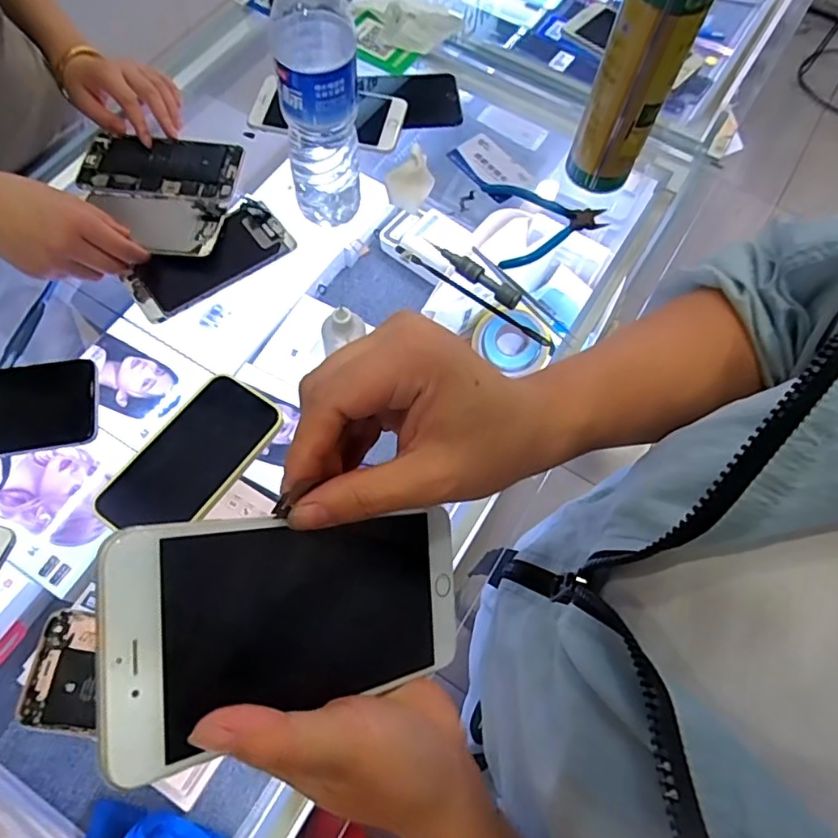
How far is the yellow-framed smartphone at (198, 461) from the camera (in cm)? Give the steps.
Edge pixels: (251, 389), (113, 529)
Actual size parallel to the image plane ~ 15.4 cm
Apparent size = sqrt((251 - 113)**2 + (529 - 389)**2) = 197 px
Focal length ~ 570 px
Distance from the camera = focal length * actual size / apparent size = 570 * 15.4 / 197 = 44.6 cm
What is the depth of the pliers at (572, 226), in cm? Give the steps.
Edge pixels: (482, 186), (603, 226)
Actual size parallel to the image plane ~ 12.5 cm
Apparent size = sqrt((603 - 482)**2 + (226 - 186)**2) = 127 px
Distance from the camera = focal length * actual size / apparent size = 570 * 12.5 / 127 = 56.1 cm
